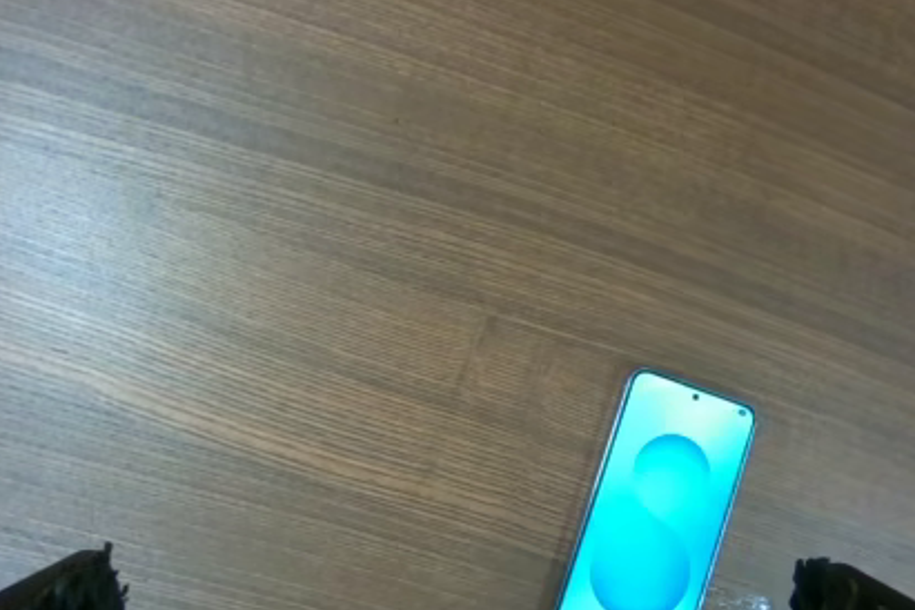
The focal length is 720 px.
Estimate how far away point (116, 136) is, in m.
0.340
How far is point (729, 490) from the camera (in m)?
0.364
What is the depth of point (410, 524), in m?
0.349
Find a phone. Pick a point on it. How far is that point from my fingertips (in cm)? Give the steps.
Where the fingertips would meet: pixel (463, 595), depth ≈ 9.5 cm
Phone: pixel (680, 439), depth ≈ 36.2 cm
Ahead = object depth − fingertip depth = 36.2 − 9.5 = 26.7 cm
Right of the fingertips ≈ 10.6 cm
Down from the fingertips ≈ 1.6 cm
Distance = √(ahead² + right² + down²) = √(26.7² + 10.6² + 1.6²) = 28.8 cm
